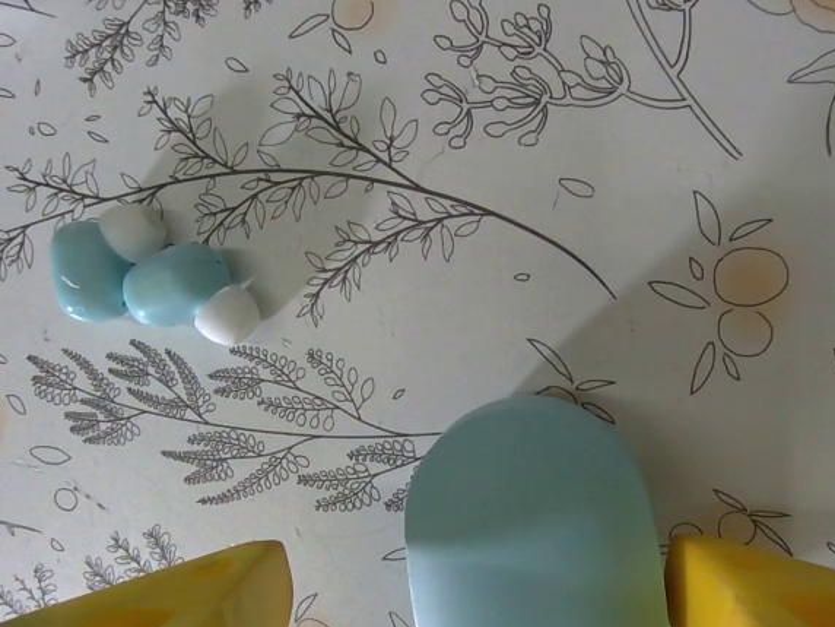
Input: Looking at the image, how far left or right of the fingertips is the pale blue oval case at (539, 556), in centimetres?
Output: 0.9 centimetres right
